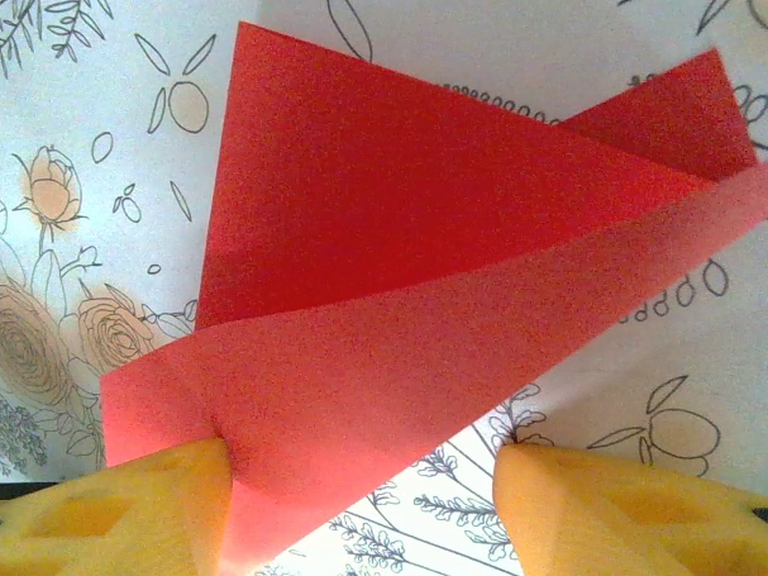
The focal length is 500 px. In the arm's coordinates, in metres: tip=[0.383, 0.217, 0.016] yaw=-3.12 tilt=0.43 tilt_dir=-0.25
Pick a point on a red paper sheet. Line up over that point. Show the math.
Red paper sheet: pixel (367, 180)
Going straight down, the gripper lands at: (373, 460)
Offset right in the image ~ -0.001 m
Offset up in the image ~ 0.052 m
Image right, in the arm's axes = (cos(yaw), sin(yaw)) = (cos(-3.12), sin(-3.12)) = (-1.000, -0.022)
Image up, in the arm's axes = (-sin(yaw), cos(yaw)) = (0.022, -1.000)
Move = offset right * image right + offset up * image up = -0.001 * (-1.000, -0.022) + 0.052 * (0.022, -1.000) = (0.002, -0.052) m
Goal = tip + move = (0.383, 0.217) + (0.002, -0.052) = (0.385, 0.165) m
Distance to move = sqrt(0.002**2 + (-0.052)**2) = 0.052 m
Lined up to begin with (within 0.02 m)? 0.052 >= 0.02, so no
